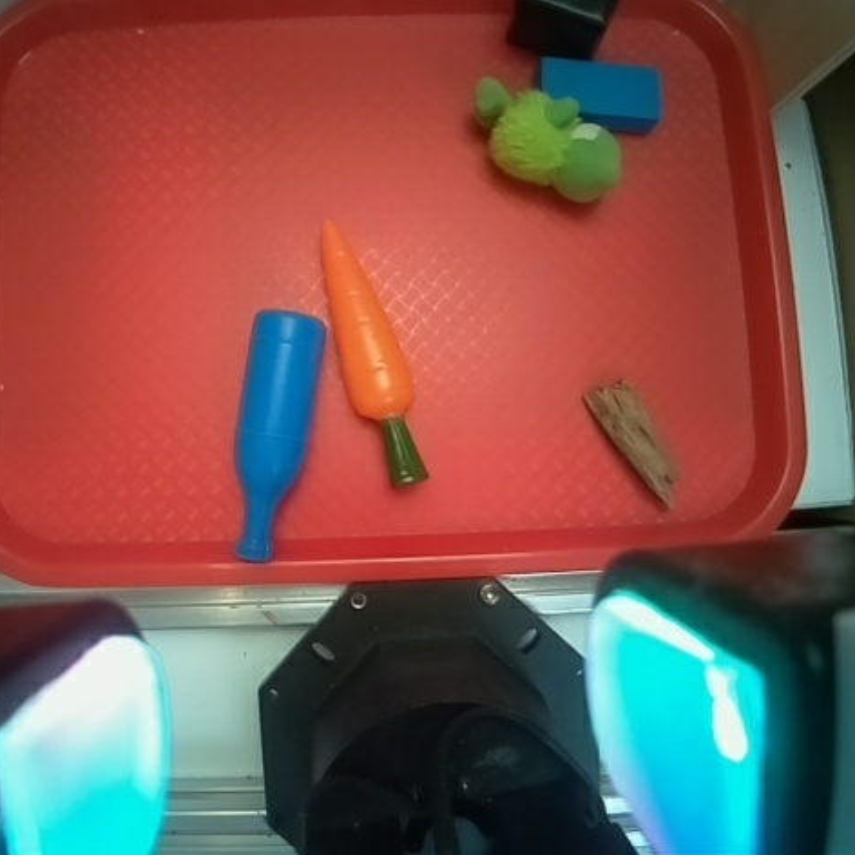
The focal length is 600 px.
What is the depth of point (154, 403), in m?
0.295
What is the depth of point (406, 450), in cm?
28.2
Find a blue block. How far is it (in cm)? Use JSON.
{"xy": [600, 95], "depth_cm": 29.3}
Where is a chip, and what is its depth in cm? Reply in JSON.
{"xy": [633, 437], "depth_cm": 28.9}
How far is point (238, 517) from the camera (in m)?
0.291
